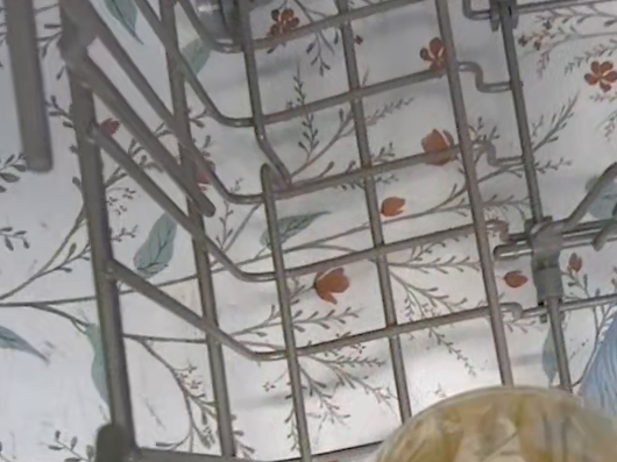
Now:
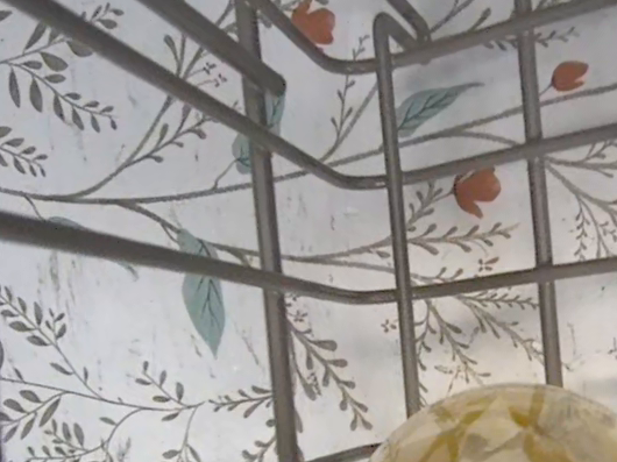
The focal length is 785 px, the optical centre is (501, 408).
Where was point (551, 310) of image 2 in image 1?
[400, 358]
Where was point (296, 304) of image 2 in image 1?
[190, 375]
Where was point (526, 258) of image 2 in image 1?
[376, 324]
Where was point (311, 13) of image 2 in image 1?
[207, 161]
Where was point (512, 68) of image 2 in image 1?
[356, 199]
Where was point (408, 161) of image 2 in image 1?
[286, 262]
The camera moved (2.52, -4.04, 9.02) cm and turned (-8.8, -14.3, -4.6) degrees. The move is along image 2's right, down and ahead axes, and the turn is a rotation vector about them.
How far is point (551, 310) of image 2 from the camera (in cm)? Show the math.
Match in image 1: (400, 358)
Lens distortion: small, but non-square pixels can throw off triangulation
Depth by eye ≈ 23.9 cm
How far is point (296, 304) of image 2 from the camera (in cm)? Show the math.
Match in image 1: (190, 375)
Lens distortion: small, but non-square pixels can throw off triangulation
Depth by eye ≈ 25.8 cm
